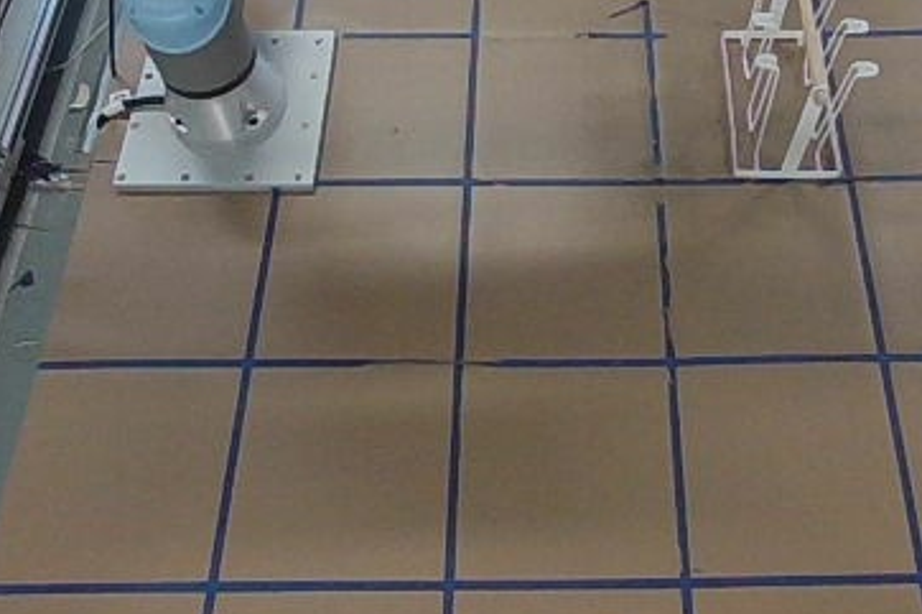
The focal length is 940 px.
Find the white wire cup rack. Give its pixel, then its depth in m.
(785, 100), 1.230 m
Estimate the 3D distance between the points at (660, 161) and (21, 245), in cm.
157.8
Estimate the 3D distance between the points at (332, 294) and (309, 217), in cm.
11.0
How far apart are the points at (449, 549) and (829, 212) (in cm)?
59.5
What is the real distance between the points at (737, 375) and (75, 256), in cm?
79.7
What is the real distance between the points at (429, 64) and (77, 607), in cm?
75.2
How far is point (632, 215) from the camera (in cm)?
115.5
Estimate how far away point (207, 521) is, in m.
0.977
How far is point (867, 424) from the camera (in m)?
1.024
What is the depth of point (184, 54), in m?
1.059
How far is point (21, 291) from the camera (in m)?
1.998
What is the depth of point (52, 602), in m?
0.938
